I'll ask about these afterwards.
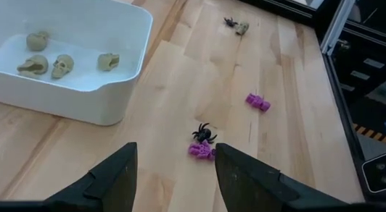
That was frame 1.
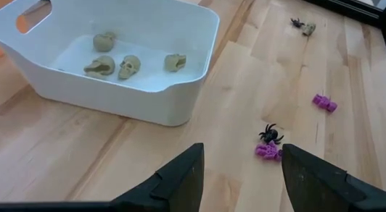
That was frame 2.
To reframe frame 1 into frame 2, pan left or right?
left
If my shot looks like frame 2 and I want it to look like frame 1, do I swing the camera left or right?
right
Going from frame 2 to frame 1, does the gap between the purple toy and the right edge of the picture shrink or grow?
grow
